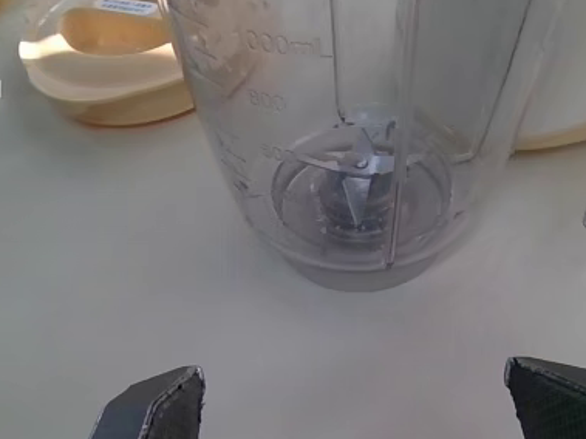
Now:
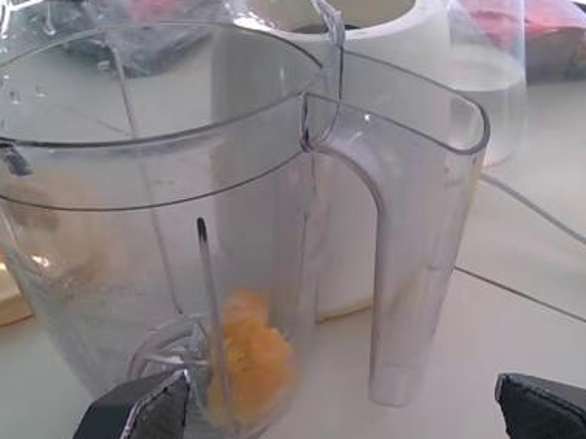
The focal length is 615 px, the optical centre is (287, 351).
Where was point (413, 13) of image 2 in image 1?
out of view
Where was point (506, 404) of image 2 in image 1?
on the gripper
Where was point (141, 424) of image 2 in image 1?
on the gripper
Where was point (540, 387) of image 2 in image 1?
on the gripper
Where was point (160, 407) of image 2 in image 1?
on the gripper
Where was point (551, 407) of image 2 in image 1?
on the gripper
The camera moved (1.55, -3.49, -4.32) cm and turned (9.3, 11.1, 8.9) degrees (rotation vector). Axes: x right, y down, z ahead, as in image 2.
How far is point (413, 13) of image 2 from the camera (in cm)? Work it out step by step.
In image 1: out of view, so can't triangulate
Estimated depth ≈ 25.2 cm
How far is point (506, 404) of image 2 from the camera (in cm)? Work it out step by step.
In image 1: it moves with the camera, so can't triangulate
Estimated depth ≈ 9.8 cm
